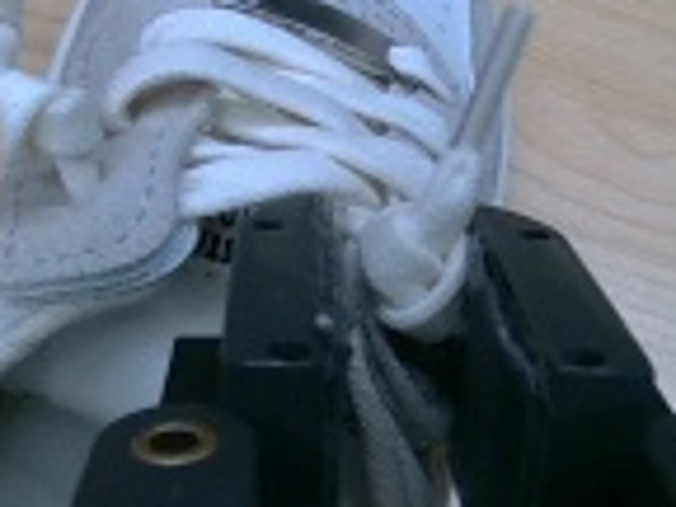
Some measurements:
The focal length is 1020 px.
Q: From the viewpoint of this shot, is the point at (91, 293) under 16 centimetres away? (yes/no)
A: Yes
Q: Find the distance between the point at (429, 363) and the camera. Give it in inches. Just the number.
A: 3.9
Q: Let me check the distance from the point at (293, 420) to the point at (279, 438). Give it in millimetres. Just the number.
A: 2
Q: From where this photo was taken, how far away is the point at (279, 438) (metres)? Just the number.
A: 0.076
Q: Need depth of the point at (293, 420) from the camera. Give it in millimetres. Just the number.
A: 76
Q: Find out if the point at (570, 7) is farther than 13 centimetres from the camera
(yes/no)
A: Yes
